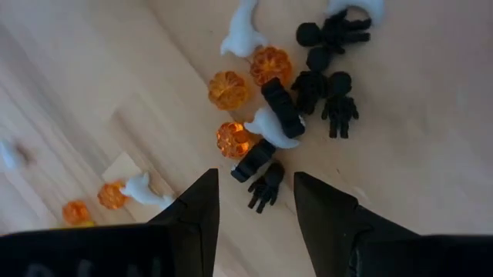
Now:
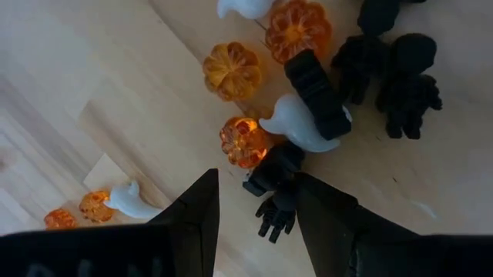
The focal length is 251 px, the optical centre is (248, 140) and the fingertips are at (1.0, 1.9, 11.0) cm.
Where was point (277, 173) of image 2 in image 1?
[257, 162]
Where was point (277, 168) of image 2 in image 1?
[257, 159]
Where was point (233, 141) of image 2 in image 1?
[225, 139]
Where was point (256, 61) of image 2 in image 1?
[244, 84]
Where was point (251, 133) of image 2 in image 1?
[238, 133]
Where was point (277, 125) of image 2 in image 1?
[256, 128]
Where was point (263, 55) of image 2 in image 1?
[248, 80]
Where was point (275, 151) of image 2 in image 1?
[254, 146]
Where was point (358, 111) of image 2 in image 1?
[309, 119]
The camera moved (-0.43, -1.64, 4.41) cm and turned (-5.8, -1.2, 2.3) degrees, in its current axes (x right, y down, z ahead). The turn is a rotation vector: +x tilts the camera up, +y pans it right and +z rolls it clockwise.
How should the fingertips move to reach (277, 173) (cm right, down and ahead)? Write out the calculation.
In image 1: (257, 162)
Lens distortion: small
Corrected for the turn = (257, 162) rotated by (5.8, 1.2, -2.3) degrees = (263, 136)
Parallax in y = 136 - 173 = -37 px
Pixels from centre = 136 - 140 = -4 px
Depth = (focal length * move down - pixels from centre * move ahead) / parallax = (251 * (-1.64) - (-4) * 4.41) / (-37) = (-411.64 - (-17.64)) / (-37) = -394 / (-37) = 10.6 cm
Right of the camera = (x - centre x) * depth / focal length = (277 - 248) * 10.6 / 251 = 1.2 cm
Down from the camera = (y - centre y) * depth / focal length = (173 - 140) * 10.6 / 251 = 1.4 cm
Offset = (right, down, depth) - fingertips = (1.2, 1.4, 10.6) - (1.0, 1.9, 11.0) = (0.2, -0.5, -0.4) cm
Between the fingers? yes
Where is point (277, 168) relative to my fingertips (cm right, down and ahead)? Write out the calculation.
In image 1: (257, 159)
Lens distortion: small
Corrected for the turn = (257, 159) rotated by (5.8, 1.2, -2.3) degrees = (262, 133)
Parallax in y = 133 - 168 = -35 px
Pixels from centre = 133 - 140 = -7 px
Depth = (focal length * move down - pixels from centre * move ahead) / parallax = (251 * (-1.64) - (-7) * 4.41) / (-35) = (-411.64 - (-30.87)) / (-35) = -380.77 / (-35) = 10.9 cm
Right of the camera = (x - centre x) * depth / focal length = (277 - 248) * 10.9 / 251 = 1.3 cm
Down from the camera = (y - centre y) * depth / focal length = (168 - 140) * 10.9 / 251 = 1.2 cm
Offset = (right, down, depth) - fingertips = (1.3, 1.2, 10.9) - (1.0, 1.9, 11.0) = (0.3, -0.7, -0.1) cm
Between the fingers? yes
